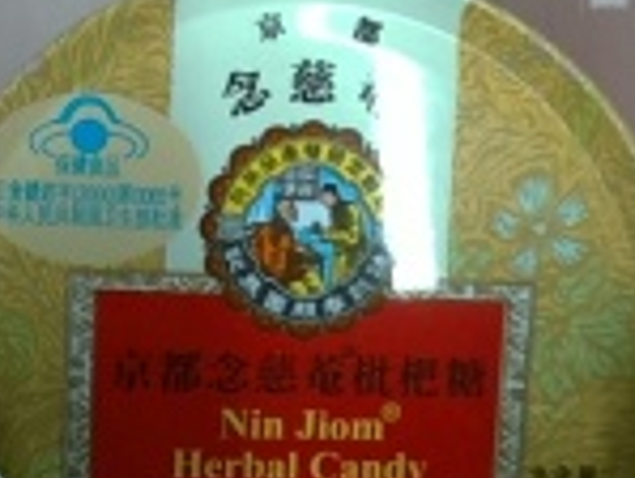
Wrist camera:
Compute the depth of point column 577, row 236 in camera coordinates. ~8.2 cm
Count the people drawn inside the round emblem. Two people
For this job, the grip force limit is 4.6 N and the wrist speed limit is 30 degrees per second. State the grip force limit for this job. The grip force limit is 4.6 N.
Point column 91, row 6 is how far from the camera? ~17.6 cm
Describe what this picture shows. A close-up of a gold, floral-patterned Nin Jiom Herbal Candy package with a red label, a pale green band and a round emblem showing two seated figures.
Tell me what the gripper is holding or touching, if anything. No gripper or contact is visible
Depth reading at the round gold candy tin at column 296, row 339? ~7.8 cm
